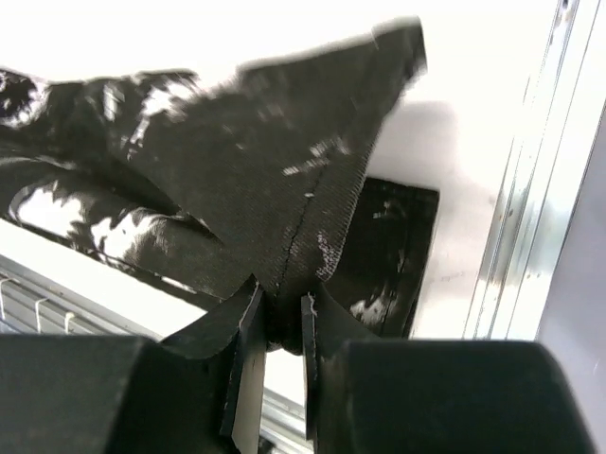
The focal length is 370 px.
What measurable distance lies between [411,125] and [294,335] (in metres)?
0.17

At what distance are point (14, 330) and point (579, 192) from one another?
716 millimetres

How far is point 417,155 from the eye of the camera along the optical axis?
241mm

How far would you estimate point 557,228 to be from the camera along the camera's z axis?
215 mm

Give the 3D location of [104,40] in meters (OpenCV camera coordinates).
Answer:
(-0.195, -0.189, 0.360)

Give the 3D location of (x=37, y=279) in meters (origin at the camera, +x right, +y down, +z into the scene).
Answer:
(-0.365, 0.064, 0.504)

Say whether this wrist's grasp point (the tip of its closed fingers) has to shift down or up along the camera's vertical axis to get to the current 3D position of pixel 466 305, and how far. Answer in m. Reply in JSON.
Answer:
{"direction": "down", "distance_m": 0.031}

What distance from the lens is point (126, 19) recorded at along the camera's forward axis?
1.122 ft

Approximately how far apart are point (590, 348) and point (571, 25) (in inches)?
7.24

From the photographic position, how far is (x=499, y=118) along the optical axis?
0.711ft

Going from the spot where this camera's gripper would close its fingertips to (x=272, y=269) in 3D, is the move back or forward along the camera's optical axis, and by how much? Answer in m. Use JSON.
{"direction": "back", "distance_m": 0.025}

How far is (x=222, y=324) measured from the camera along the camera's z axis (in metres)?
0.09

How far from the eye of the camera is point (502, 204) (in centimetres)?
22.5

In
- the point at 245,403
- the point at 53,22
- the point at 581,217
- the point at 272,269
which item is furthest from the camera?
the point at 53,22

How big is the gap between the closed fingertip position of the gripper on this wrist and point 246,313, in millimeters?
57

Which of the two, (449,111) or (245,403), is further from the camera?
(449,111)

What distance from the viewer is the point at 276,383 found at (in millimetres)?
327

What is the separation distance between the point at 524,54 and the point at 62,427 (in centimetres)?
25.5

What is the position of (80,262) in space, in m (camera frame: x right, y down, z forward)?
(-0.268, 0.036, 0.442)

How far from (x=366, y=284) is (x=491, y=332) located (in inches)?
3.48

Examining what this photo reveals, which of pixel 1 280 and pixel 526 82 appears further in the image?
pixel 1 280

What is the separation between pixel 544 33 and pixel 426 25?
0.07m

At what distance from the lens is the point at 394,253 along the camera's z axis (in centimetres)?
24.3

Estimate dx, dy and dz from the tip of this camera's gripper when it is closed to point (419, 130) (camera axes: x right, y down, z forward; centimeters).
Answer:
(8.1, -8.3, 8.8)

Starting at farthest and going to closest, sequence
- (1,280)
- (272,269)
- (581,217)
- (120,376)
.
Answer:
(1,280) → (581,217) → (272,269) → (120,376)

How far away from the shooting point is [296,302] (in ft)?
0.40

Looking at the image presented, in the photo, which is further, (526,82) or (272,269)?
(526,82)
